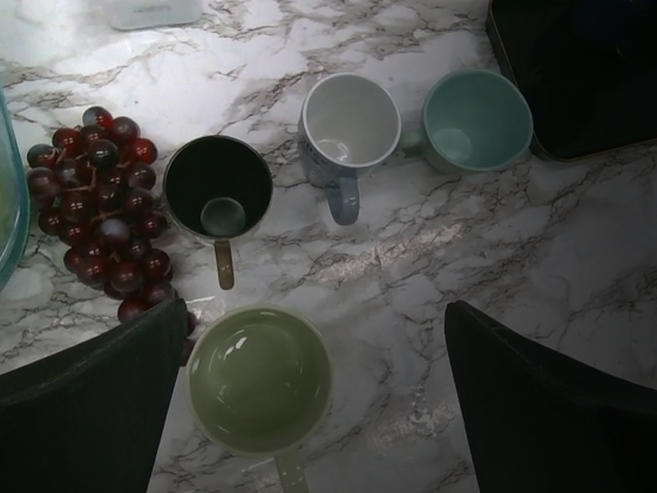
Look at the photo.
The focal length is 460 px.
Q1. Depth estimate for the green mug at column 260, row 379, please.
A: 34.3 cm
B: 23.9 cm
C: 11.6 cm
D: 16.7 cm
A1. A

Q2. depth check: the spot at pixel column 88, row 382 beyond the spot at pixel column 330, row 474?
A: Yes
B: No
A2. B

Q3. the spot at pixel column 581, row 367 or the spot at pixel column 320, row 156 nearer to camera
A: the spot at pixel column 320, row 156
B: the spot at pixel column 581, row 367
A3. B

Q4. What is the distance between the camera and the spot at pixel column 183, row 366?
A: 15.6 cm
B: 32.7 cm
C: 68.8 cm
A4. B

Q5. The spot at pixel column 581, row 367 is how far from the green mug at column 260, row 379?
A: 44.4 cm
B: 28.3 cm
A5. B

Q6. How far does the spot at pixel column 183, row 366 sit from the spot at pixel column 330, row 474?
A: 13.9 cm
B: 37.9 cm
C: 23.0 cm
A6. A

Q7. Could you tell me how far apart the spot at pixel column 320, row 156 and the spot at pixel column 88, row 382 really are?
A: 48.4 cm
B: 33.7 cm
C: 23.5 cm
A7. C

